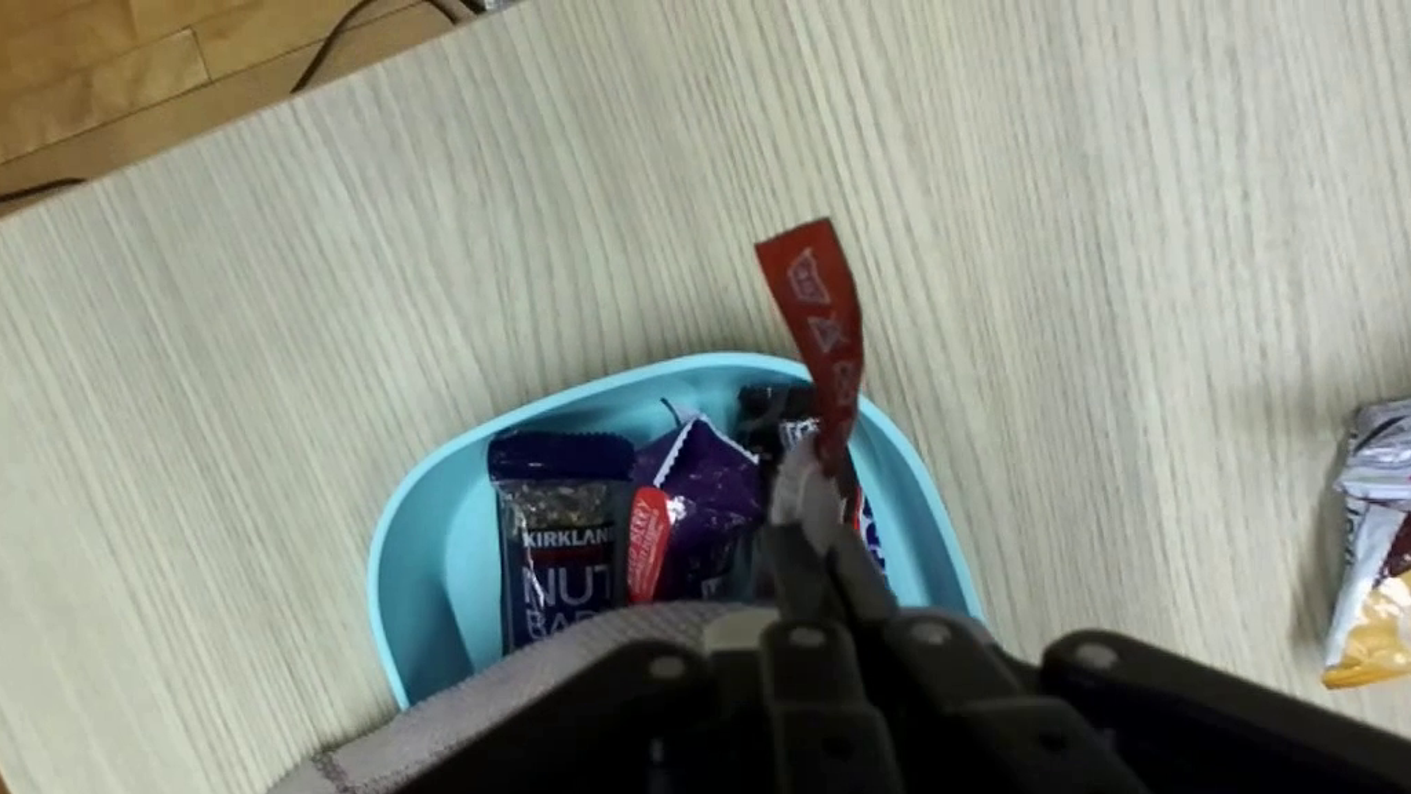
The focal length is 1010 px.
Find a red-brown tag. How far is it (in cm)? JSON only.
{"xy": [821, 324], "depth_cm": 17.2}
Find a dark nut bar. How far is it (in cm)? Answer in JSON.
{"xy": [567, 538], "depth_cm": 32.2}
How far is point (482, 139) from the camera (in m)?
0.32
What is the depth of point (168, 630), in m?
0.39
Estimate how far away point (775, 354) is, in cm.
31.6
